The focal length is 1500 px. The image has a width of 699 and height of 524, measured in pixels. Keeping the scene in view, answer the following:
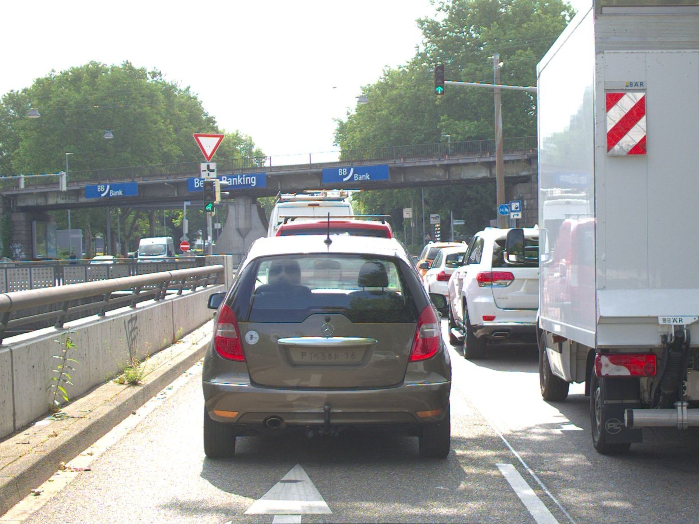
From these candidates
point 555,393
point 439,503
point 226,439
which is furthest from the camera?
point 555,393

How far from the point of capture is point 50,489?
9.32m

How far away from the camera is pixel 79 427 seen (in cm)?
1127

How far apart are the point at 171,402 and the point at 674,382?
242 inches

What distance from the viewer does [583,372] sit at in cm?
1336

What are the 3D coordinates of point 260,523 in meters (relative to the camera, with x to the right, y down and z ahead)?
(-0.49, 1.42, 8.18)

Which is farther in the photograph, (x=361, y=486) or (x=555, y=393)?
(x=555, y=393)

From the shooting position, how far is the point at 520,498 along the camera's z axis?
907 cm

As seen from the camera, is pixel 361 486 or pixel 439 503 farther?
pixel 361 486

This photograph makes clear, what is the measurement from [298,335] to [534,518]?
2477mm

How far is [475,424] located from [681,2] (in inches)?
175

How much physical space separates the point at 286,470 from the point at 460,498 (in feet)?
5.16

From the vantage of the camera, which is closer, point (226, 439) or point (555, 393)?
point (226, 439)

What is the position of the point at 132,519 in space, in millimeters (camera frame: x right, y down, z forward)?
(-1198, 1411, 8278)

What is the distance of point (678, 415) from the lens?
982 cm

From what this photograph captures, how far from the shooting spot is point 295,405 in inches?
400

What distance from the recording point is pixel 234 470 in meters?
10.1

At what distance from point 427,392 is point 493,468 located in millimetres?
719

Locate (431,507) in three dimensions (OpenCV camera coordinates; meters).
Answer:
(0.48, 1.42, 8.71)

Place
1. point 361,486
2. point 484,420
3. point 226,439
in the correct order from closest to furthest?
point 361,486
point 226,439
point 484,420

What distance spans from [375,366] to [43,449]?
7.59ft

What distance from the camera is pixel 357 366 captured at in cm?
1033

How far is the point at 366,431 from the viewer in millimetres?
10225
